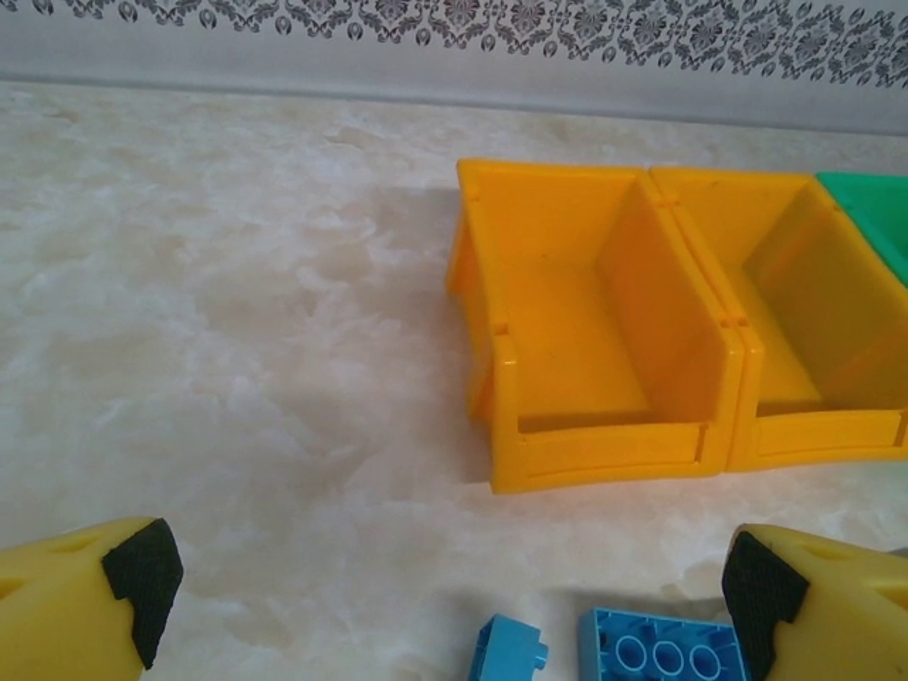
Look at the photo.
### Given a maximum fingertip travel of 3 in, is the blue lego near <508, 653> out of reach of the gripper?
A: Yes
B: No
A: Yes

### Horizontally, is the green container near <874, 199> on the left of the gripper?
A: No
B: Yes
A: No

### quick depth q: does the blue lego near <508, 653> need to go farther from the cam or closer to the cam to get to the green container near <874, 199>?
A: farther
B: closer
A: farther

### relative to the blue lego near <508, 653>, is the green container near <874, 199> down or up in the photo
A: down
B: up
B: up

